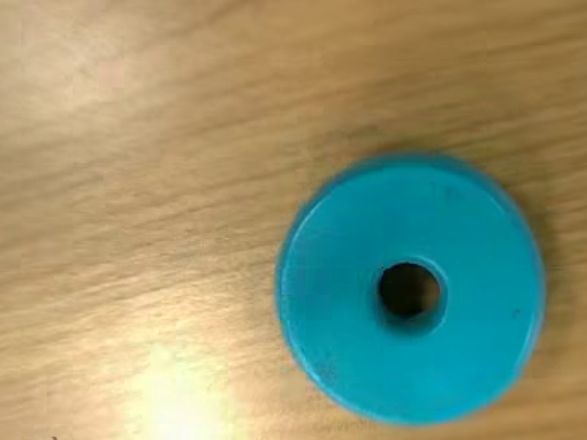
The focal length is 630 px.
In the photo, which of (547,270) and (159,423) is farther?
(159,423)

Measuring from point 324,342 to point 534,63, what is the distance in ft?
0.275

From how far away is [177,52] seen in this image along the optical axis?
166 mm

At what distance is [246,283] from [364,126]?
51 mm

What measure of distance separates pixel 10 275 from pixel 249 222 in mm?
69

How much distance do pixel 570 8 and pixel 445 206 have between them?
0.059 meters

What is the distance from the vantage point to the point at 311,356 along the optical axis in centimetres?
14.3

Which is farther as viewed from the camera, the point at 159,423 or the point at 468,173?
the point at 159,423

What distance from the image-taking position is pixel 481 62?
151 millimetres

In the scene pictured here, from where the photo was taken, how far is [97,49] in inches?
6.72

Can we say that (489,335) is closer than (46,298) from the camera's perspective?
Yes

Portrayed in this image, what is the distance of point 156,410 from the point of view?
6.86 inches

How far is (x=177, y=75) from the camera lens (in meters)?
0.167

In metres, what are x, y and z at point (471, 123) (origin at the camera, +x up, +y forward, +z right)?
(0.024, 0.152, 0.044)

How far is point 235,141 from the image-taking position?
0.165 metres

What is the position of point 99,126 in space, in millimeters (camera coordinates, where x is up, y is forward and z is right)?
(24, 172, -50)

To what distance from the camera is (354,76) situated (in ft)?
0.516
